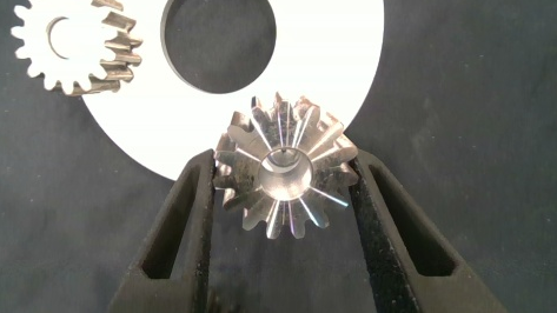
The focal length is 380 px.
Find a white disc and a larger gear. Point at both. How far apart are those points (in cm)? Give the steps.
White disc: at (163, 119), depth ≈ 17.9 cm
Larger gear: at (285, 151), depth ≈ 10.6 cm
Difference in the image plane ≈ 5.4 cm
Depth difference = 17.9 - 10.6 = 7.3 cm
Straight-line distance = sqrt(difference in the image plane^2 + depth difference^2) = sqrt(5.4^2 + 7.3^2) = 9.1 cm
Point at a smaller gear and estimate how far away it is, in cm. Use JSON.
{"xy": [73, 32], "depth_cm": 14.7}
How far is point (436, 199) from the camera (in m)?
0.179
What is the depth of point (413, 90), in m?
0.168
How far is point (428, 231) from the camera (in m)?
0.087
